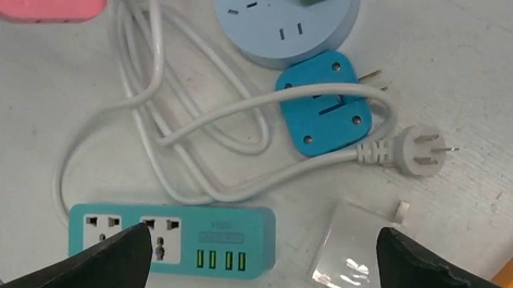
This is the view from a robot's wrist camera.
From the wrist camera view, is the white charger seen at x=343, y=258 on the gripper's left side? no
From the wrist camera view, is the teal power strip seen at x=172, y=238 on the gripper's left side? yes
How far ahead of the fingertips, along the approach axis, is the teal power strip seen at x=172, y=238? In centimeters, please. About 8.5 centimeters, forward only.
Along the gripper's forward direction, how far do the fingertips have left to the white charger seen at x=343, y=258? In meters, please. Something like 0.060 meters.
